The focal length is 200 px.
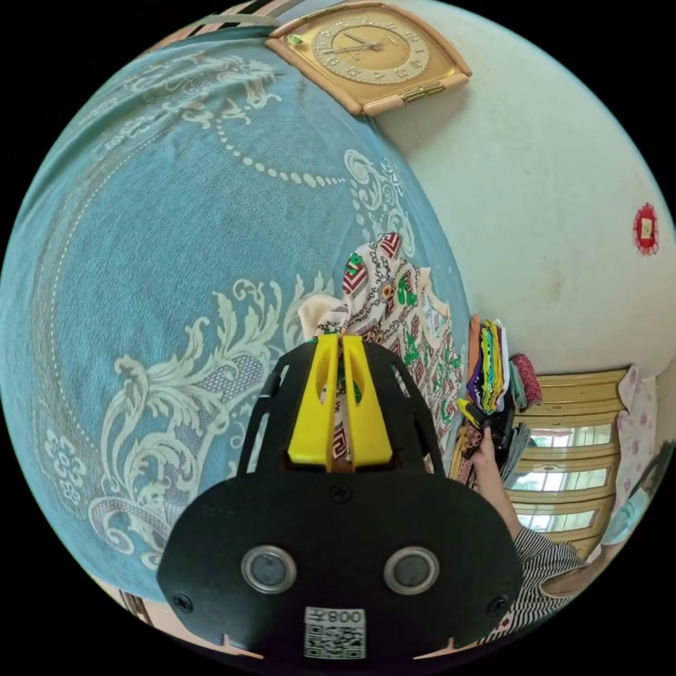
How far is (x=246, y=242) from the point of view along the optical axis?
0.143 m

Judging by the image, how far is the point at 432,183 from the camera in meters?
0.485

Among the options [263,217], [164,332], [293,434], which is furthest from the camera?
[263,217]

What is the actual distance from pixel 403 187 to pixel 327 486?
576 mm

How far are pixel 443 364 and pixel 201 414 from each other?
555 mm

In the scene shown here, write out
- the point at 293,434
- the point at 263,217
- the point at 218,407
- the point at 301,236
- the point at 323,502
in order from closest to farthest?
the point at 323,502 < the point at 293,434 < the point at 218,407 < the point at 263,217 < the point at 301,236

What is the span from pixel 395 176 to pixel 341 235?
317 mm

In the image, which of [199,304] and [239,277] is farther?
[239,277]

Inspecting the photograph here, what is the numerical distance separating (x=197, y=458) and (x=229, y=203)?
20.5 cm

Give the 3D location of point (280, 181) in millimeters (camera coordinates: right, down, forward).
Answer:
(-63, -172, 163)

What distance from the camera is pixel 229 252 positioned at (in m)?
0.134

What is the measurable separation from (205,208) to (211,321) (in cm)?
9.4

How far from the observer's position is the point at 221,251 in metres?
0.129

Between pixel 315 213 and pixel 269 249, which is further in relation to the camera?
pixel 315 213

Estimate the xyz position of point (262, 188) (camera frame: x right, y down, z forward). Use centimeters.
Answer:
(-7.5, -15.1, 14.9)

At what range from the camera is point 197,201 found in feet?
0.355

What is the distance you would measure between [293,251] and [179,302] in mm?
115

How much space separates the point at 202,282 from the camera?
0.120 m

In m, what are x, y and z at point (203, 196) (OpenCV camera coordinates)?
(-0.112, -0.120, 0.111)

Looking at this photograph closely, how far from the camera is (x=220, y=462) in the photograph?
12.0 centimetres

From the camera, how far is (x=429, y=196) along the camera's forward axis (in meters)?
0.532

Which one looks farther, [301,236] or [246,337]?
[301,236]

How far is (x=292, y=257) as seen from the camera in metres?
0.178
